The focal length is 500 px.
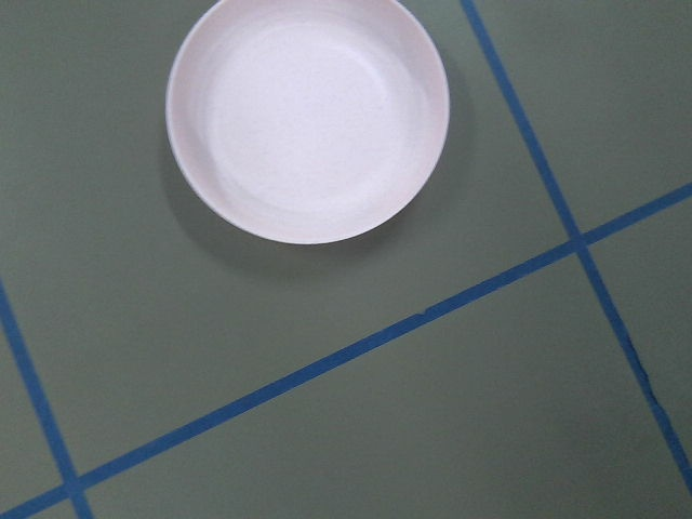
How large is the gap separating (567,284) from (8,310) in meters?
0.412

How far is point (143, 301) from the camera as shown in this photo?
362 mm

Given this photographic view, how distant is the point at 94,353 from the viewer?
1.168ft

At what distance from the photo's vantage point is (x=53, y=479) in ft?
1.135

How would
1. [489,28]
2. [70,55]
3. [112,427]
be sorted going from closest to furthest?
[112,427] → [70,55] → [489,28]

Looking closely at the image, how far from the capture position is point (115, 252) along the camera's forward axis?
36.4 cm

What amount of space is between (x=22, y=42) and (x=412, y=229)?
325mm

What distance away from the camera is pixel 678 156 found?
0.405m

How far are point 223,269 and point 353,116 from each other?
15.1 centimetres

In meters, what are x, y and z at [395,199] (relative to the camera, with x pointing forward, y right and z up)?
(0.368, 0.036, 0.046)

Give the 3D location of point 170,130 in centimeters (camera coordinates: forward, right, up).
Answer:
(34.7, -12.2, 9.1)

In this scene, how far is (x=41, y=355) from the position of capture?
1.159 ft

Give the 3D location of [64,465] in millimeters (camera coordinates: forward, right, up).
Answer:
(348, -196, -142)

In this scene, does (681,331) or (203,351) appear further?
(681,331)

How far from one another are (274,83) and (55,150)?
0.168m

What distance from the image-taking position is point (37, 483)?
34.5 centimetres

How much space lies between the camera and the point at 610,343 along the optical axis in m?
0.386

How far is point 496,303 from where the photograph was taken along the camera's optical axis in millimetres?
382

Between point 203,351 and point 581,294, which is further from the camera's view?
point 581,294

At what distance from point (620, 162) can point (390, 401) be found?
26.2cm

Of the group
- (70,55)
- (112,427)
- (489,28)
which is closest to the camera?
(112,427)

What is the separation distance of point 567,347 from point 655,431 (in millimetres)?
94
